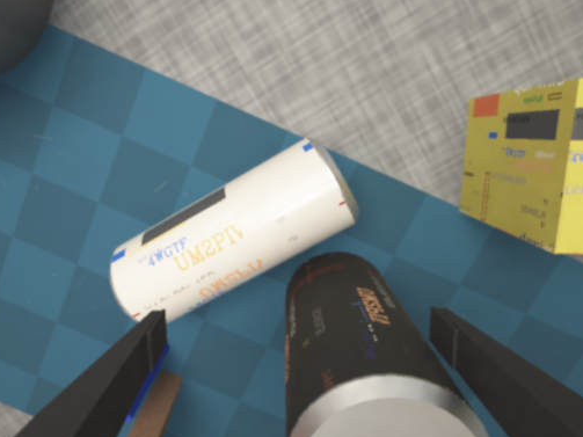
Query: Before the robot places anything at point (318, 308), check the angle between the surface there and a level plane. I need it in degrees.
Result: 90°
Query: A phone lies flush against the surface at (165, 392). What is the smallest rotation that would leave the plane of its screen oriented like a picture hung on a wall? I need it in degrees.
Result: 0°
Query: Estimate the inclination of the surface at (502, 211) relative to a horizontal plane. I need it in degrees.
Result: 90°
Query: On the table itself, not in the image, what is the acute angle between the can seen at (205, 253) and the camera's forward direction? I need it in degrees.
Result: 65°
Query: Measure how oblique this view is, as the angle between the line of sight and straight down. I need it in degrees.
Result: 14°
